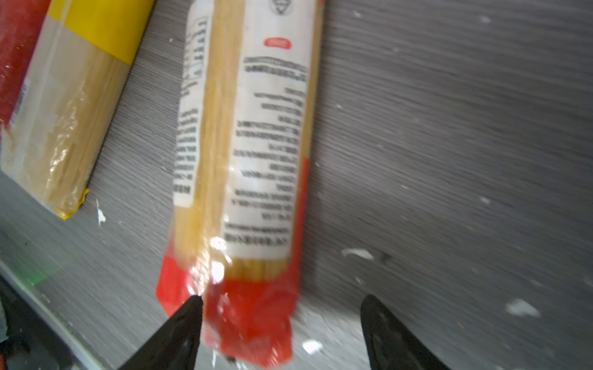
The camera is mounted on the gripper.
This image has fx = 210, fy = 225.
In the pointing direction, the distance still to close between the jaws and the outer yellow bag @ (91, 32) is 0.104 metres.
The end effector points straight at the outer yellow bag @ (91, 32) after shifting 0.125 metres to the left and 0.111 metres up.
